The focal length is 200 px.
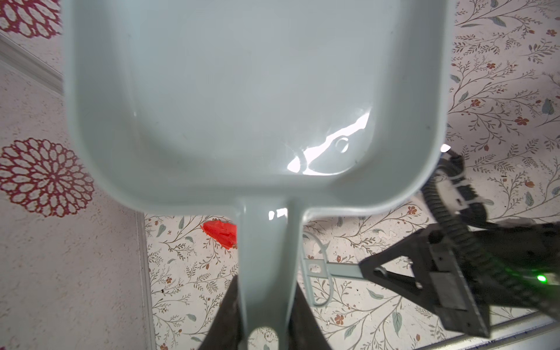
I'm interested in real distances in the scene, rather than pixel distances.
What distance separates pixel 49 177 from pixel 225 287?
44.0cm

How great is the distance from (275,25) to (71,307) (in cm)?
56.5

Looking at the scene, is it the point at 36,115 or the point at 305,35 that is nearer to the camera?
the point at 305,35

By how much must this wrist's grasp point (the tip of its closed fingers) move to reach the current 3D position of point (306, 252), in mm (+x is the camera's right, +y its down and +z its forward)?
(90, 100, 309)

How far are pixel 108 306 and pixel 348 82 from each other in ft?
2.004

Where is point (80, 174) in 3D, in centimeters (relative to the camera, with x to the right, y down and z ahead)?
(-45.7, 0.1, 49.2)

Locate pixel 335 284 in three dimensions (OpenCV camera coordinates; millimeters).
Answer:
(137, 197, 374)

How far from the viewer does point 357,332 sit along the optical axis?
345mm

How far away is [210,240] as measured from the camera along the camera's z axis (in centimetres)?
46.5

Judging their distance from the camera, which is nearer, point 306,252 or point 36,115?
point 306,252

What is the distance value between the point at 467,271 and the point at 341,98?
189mm

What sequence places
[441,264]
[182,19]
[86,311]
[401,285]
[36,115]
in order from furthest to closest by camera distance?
[36,115] → [86,311] → [401,285] → [441,264] → [182,19]

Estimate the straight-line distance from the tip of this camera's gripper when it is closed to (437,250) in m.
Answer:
0.165

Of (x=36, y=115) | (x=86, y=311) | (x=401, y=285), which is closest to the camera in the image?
(x=401, y=285)

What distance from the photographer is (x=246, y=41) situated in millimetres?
66

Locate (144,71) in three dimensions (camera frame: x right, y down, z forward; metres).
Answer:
(-0.040, -0.033, 0.066)

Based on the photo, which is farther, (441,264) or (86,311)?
(86,311)

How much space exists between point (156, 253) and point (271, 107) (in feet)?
1.782

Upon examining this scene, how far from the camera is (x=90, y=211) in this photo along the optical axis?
47.9 cm

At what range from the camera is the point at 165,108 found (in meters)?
0.069

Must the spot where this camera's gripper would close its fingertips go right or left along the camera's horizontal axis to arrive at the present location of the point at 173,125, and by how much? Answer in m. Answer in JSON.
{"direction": "left", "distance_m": 0.031}

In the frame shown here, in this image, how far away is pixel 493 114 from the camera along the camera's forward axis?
0.387m

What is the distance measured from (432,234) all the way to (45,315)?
0.588 meters

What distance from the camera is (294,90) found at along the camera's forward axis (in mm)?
70

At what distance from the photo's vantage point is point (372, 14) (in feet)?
0.216

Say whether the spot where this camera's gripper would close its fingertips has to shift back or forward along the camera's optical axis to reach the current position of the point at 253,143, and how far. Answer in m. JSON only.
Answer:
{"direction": "back", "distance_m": 0.022}

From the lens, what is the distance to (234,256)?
439 mm
